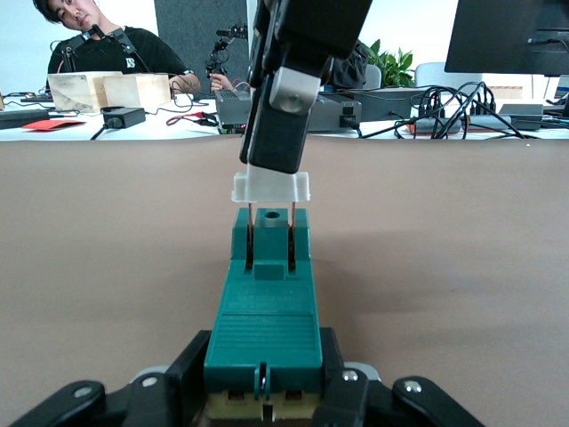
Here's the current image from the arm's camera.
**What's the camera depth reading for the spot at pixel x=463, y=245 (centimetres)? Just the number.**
25.5

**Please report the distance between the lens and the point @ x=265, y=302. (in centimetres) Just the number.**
14.8

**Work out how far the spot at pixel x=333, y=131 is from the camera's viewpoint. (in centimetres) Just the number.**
65.8

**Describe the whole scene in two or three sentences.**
A black gripper at the bottom of the view holds a teal plastic part over a brown surface, while a black arm reaches down from above with a white translucent piece at its tip. Behind it, a person in a black shirt is at a white desk with wooden blocks, electronics and tangled black cables. A green plant and part of a monitor are also visible in the background.

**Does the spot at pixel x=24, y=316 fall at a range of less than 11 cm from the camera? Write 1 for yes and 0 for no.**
0

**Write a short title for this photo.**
Gripper holding a teal part

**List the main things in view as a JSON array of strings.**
["teal plastic part", "black gripper", "white translucent piece", "black robot arm", "brown table surface", "person in a black shirt", "light wooden blocks", "black cables", "green plant", "monitor"]

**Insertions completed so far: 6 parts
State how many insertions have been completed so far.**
6 parts have been inserted so far.

